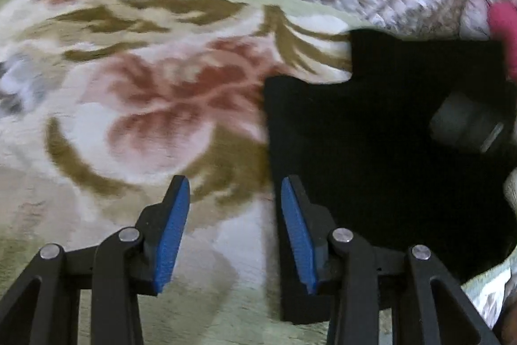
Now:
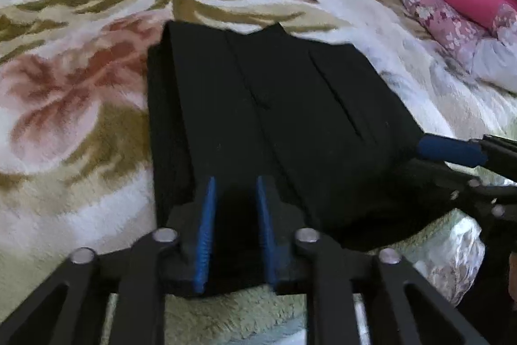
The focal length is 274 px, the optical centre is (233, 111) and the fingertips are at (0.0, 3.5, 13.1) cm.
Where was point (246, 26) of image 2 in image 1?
[339, 72]
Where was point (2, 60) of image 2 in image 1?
[102, 53]
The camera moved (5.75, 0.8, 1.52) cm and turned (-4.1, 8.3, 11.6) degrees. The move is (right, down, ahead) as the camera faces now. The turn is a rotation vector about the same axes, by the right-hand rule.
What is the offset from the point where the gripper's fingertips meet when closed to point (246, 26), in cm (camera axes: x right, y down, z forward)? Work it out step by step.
In image 1: (339, 72)
Lens distortion: too large to triangulate
Depth ≈ 31.3 cm
Right of the camera ≈ 1.5 cm
Down from the camera ≈ -10.0 cm
Offset = (right, down, depth) - fingertips = (1.5, -10.0, 31.3) - (0.0, 3.5, 13.1) = (1.5, -13.5, 18.2) cm
Would the fingertips close on that exact spot? no
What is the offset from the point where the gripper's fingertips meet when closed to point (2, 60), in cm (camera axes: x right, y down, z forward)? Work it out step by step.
In image 1: (102, 53)
Lens distortion: too large to triangulate
Depth ≈ 18.7 cm
Right of the camera ≈ -21.7 cm
Down from the camera ≈ -4.7 cm
Offset = (right, down, depth) - fingertips = (-21.7, -4.7, 18.7) - (0.0, 3.5, 13.1) = (-21.7, -8.2, 5.6) cm
Would the fingertips close on that exact spot? no
